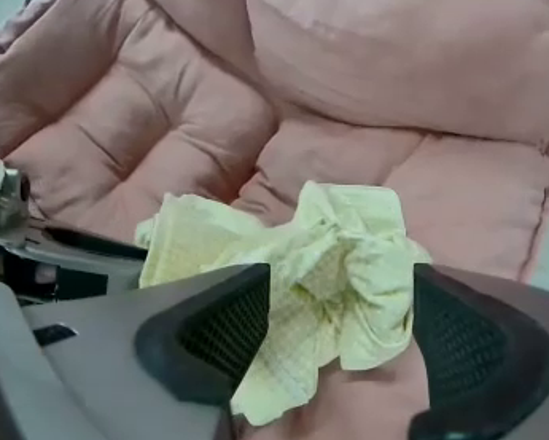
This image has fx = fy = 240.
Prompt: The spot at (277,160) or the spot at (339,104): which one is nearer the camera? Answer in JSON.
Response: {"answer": "spot at (339,104)"}

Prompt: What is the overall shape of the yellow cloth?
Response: Crumpled and irregular

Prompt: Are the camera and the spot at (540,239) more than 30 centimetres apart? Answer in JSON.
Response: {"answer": false}

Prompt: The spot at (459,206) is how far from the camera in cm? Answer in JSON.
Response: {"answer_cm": 18}

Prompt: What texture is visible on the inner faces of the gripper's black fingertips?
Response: The inner faces have a fine, grid-like texture.

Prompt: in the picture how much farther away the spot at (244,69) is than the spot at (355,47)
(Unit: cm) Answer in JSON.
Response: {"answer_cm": 14}

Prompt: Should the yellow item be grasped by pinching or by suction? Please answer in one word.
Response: Pinching

